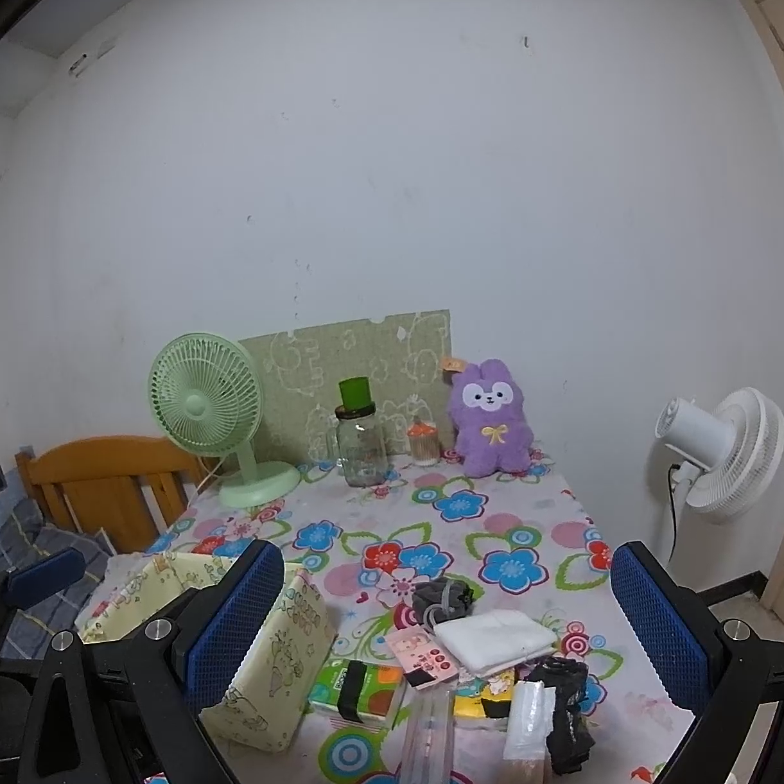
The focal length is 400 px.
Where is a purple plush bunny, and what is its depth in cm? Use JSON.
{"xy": [492, 418], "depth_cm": 68.3}
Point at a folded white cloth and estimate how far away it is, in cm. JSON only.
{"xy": [492, 639], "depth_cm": 29.5}
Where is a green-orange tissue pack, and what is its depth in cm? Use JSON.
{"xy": [357, 691], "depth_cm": 27.0}
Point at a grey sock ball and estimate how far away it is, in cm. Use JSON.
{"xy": [442, 599], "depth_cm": 36.6}
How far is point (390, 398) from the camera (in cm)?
79.5
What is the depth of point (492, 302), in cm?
73.8
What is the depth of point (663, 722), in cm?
21.6
